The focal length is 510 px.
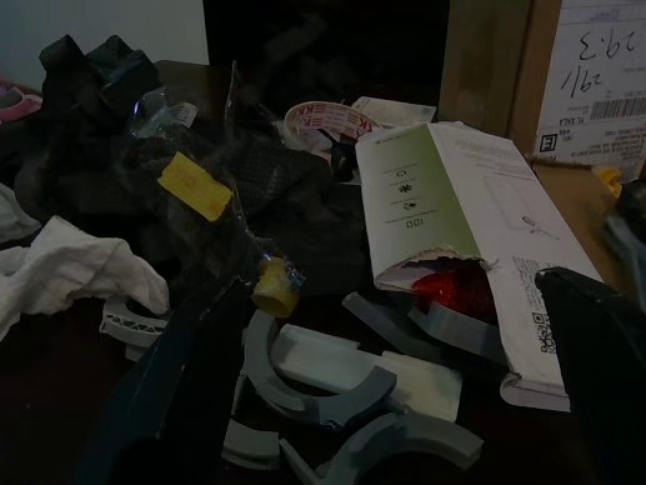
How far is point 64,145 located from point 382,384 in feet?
0.687

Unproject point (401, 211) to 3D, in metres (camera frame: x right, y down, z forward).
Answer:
(0.038, -0.015, 0.248)

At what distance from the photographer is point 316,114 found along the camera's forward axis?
422mm

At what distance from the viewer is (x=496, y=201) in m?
0.245

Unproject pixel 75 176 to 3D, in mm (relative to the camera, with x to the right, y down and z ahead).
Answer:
(-131, -35, 276)

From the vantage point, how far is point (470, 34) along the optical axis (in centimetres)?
38.0

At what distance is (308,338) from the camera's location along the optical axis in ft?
0.784

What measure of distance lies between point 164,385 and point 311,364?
15.9 cm

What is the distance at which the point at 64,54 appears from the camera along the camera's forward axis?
32.2 centimetres

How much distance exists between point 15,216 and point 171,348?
27.3 cm

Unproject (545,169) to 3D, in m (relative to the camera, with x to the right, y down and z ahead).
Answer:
(0.146, -0.048, 0.328)

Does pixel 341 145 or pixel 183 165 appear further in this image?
pixel 341 145

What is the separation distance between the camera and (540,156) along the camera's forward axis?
1.164ft

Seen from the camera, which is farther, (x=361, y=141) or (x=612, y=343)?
(x=361, y=141)

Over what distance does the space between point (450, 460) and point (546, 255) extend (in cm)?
9.4

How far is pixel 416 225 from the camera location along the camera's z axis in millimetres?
237

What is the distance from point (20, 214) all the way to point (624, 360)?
0.319m

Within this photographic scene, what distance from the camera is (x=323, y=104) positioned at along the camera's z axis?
0.417 m

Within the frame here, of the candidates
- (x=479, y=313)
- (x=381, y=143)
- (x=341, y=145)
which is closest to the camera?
(x=479, y=313)

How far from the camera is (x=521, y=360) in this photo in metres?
0.180

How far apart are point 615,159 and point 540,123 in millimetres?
75

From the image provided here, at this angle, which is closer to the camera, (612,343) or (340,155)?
(612,343)

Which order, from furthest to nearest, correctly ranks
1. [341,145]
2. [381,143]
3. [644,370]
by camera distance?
[341,145], [381,143], [644,370]
